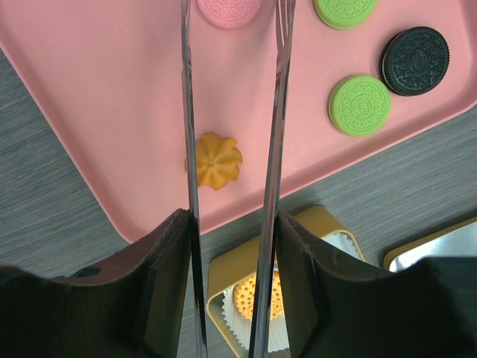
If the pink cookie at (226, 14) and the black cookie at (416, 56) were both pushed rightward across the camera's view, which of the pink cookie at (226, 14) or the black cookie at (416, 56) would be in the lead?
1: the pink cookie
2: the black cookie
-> 2
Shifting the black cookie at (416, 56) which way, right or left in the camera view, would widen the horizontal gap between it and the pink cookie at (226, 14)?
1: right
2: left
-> 1
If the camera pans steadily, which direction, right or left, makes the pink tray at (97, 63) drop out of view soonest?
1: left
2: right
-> 2
